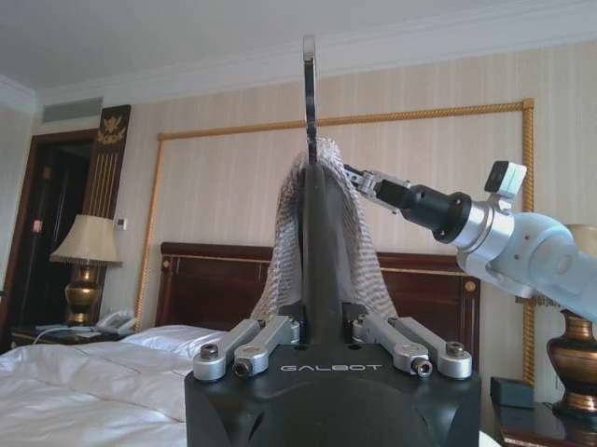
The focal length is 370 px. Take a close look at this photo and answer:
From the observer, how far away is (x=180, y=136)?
265.3 cm

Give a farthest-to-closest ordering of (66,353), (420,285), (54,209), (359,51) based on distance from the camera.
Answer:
1. (54,209)
2. (359,51)
3. (420,285)
4. (66,353)

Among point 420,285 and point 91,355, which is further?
point 420,285

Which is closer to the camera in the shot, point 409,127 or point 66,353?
point 66,353

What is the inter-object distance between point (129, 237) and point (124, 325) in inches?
27.23

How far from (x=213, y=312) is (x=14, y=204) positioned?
2.35 metres

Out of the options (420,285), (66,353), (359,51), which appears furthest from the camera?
(359,51)

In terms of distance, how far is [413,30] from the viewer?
2115 mm

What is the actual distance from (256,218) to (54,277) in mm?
2409

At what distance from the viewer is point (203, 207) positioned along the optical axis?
8.134 feet

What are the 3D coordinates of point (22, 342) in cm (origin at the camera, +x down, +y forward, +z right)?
(66.2, 211.4, -161.1)

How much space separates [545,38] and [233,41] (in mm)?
1786

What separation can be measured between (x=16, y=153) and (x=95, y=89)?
0.96 metres

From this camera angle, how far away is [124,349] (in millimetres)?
1615

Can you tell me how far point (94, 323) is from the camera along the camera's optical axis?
257.4cm

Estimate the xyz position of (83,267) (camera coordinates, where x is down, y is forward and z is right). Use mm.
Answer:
(266, 2471, -1468)

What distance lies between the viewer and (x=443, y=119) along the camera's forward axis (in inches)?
77.81

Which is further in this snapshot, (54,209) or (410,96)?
(54,209)

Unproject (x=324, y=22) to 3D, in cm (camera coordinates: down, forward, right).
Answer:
(-121.8, 215.6, 14.1)

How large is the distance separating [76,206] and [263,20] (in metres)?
2.65

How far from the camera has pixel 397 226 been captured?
1.98 m

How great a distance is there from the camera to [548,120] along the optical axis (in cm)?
178.5

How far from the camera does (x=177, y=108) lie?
2.71 m
